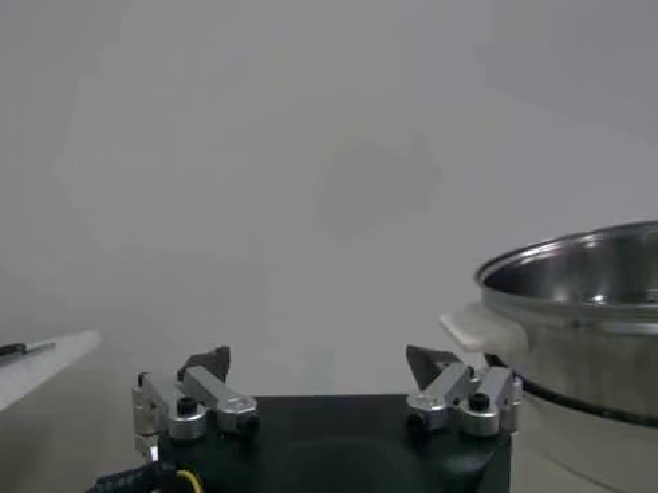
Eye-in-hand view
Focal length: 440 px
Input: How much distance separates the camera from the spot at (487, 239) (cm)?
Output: Around 66.9 cm
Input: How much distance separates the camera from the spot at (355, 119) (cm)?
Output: Around 64.5 cm
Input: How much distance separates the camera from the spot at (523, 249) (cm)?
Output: Around 47.4 cm
